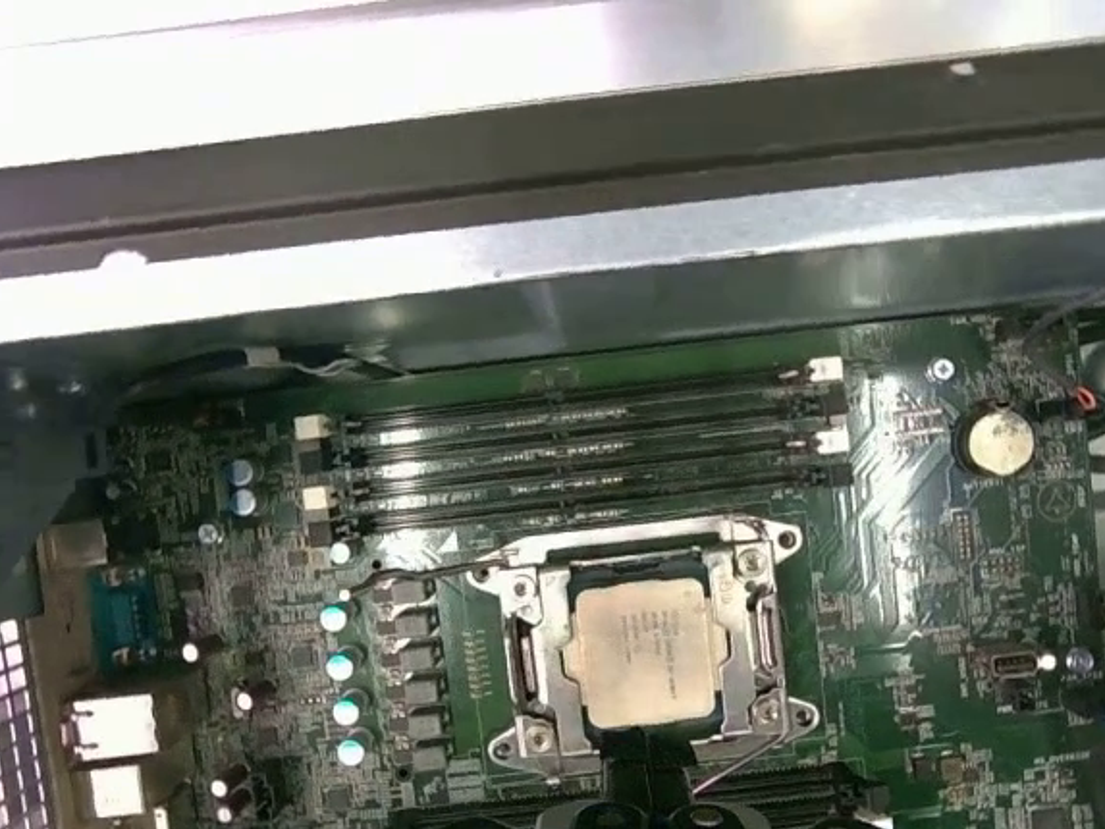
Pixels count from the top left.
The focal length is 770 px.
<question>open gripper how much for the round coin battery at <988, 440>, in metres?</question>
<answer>0.024 m</answer>
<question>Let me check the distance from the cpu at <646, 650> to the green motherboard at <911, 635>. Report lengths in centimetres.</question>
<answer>8.5 cm</answer>
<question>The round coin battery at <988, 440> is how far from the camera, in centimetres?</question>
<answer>23.2 cm</answer>
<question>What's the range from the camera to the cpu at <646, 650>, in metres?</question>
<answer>0.232 m</answer>
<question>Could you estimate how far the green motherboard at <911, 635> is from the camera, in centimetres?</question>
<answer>24.0 cm</answer>
